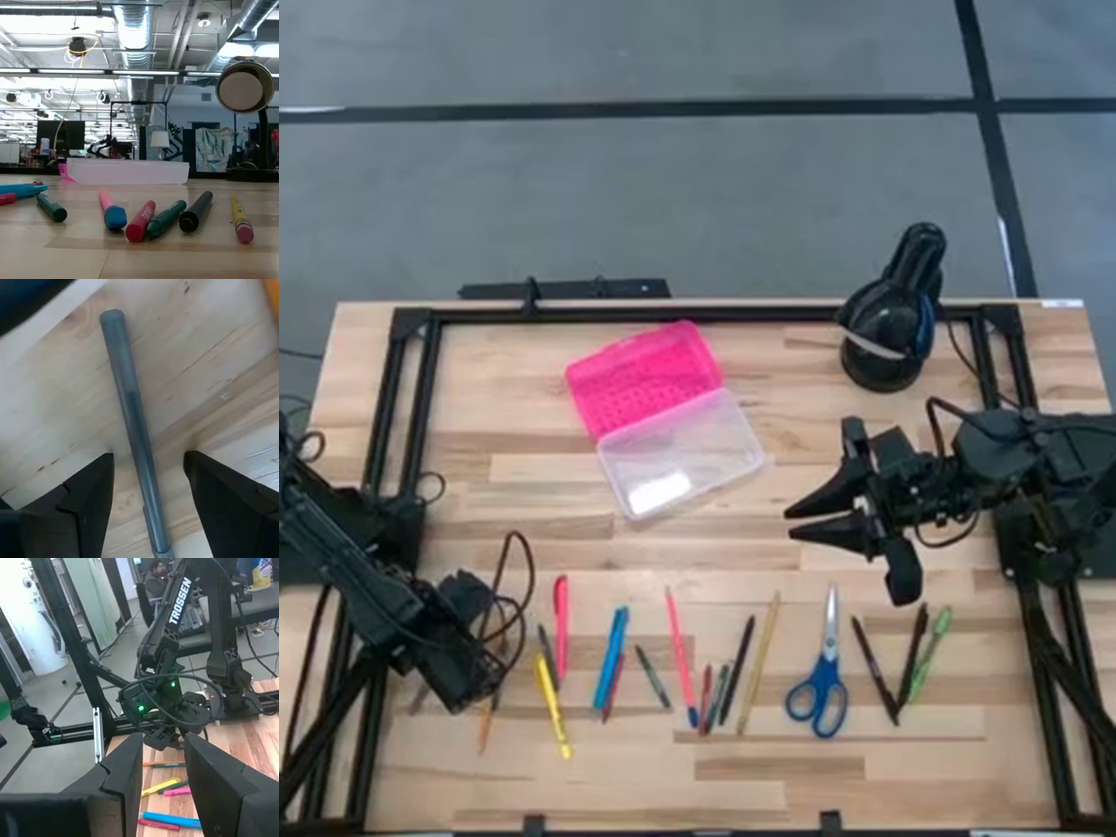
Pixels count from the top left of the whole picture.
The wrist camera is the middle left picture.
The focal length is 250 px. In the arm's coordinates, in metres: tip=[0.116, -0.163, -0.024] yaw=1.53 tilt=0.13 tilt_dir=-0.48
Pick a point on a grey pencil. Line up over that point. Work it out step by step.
Grey pencil: pixel (130, 418)
Where the gripper would land: (154, 464)
Gap right in the picture ≈ -0.010 m
Gap up in the picture ≈ 0.025 m
Picture right, in the arm's axes = (cos(yaw), sin(yaw)) = (cos(1.53), sin(1.53)) = (0.041, 0.999)
Picture up, in the arm's axes = (-sin(yaw), cos(yaw)) = (-0.999, 0.041)
Move = gap right * picture right + gap up * picture up = -0.010 * (0.041, 0.999) + 0.025 * (-0.999, 0.041) = (-0.025, -0.009) m
Goal = tip + move = (0.116, -0.163) + (-0.025, -0.009) = (0.091, -0.172) m
Distance to move = sqrt((-0.025)^2 + (-0.009)^2) = 0.027 m
Lined up before moving (within 0.02 m)? 0.027 >= 0.02, so no
